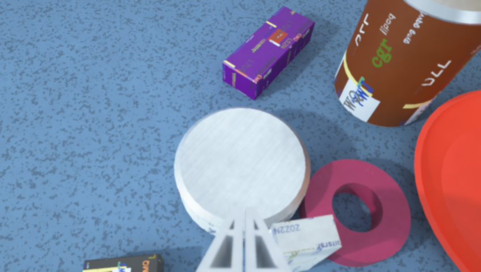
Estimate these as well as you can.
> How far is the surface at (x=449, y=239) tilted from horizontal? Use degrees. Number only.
34
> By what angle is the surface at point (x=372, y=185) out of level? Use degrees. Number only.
1
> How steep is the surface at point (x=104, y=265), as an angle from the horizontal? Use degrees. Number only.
0
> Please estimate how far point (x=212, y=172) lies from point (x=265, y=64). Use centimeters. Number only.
10.4
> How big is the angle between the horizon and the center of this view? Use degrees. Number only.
60
